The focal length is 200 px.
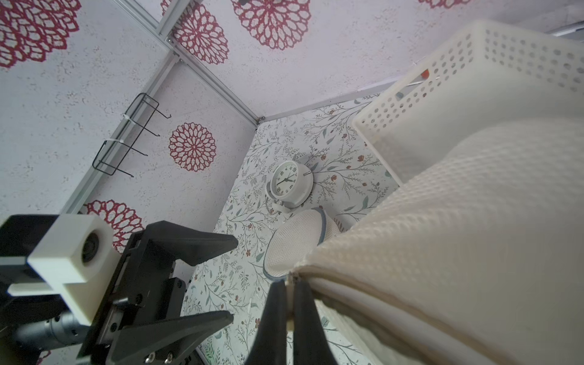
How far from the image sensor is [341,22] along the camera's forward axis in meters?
0.469

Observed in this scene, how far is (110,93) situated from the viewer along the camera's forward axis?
1.944 ft

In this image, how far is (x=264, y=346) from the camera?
6.1 centimetres

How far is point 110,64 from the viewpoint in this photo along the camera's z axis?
59.0cm

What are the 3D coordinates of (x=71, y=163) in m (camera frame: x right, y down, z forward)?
(-0.585, -0.038, 0.544)

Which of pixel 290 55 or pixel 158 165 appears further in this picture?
pixel 158 165

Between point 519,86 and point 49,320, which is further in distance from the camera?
point 519,86

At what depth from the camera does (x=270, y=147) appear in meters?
0.742

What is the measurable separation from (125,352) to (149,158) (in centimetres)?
65.8

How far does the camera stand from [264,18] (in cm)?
52.2

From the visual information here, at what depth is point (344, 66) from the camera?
0.561m

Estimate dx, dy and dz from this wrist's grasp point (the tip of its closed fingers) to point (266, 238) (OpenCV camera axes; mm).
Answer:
(-63, 100, 461)

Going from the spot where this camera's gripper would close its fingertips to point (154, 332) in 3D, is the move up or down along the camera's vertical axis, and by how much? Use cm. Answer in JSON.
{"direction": "down", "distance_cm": 5.6}

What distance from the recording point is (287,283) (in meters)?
0.091

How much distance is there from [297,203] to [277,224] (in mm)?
84

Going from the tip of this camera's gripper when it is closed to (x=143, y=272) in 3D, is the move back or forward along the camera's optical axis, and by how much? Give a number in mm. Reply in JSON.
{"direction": "forward", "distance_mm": 88}

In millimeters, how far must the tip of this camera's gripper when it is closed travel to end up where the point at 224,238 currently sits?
139

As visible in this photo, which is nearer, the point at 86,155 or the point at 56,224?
the point at 56,224

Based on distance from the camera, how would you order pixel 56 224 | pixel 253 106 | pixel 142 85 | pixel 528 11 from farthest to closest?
pixel 253 106, pixel 142 85, pixel 528 11, pixel 56 224

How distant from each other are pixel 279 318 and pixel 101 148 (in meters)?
0.740

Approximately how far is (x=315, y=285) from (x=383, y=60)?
0.566m

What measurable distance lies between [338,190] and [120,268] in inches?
15.63

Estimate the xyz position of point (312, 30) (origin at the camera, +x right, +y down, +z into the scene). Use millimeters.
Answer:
(56, -344, 508)

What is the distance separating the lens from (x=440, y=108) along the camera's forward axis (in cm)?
39.5

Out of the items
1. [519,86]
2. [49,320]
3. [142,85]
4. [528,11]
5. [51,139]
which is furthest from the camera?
[142,85]

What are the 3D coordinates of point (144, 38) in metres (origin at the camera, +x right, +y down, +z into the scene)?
(-0.461, -0.413, 0.643)

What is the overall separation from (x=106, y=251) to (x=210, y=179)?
0.703 meters
